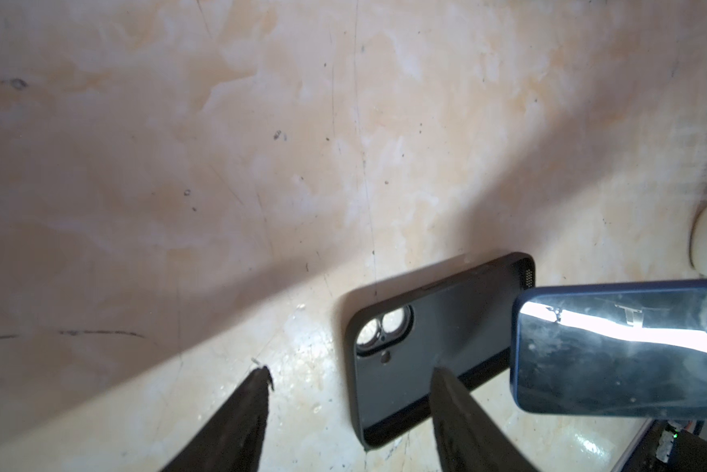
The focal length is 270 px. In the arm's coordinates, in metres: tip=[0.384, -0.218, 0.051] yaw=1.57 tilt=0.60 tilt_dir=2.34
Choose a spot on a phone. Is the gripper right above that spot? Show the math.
Phone: pixel (617, 349)
Spot straight below the gripper: (308, 336)
Offset right in the image ≈ 0.135 m
Offset up in the image ≈ -0.006 m
Image right, in the arm's axes = (cos(yaw), sin(yaw)) = (cos(1.57), sin(1.57)) = (0.001, 1.000)
Image up, in the arm's axes = (-sin(yaw), cos(yaw)) = (-1.000, 0.001)
Move = offset right · image right + offset up · image up = 0.135 · (0.001, 1.000) + (-0.006) · (-1.000, 0.001) = (0.006, 0.135) m
New position = tip + move = (0.384, -0.218) + (0.006, 0.135) = (0.390, -0.083) m
Length of the move = √(0.006² + 0.135²) = 0.135 m
Lined up (within 0.02 m)? 0.135 ≥ 0.02, so no
